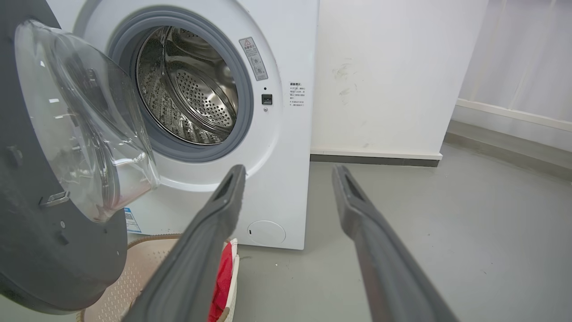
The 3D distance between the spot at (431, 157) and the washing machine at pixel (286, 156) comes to 93.8 centimetres.
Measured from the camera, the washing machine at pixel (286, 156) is 51.3 centimetres away.
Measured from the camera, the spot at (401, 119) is 103.1 centimetres away.
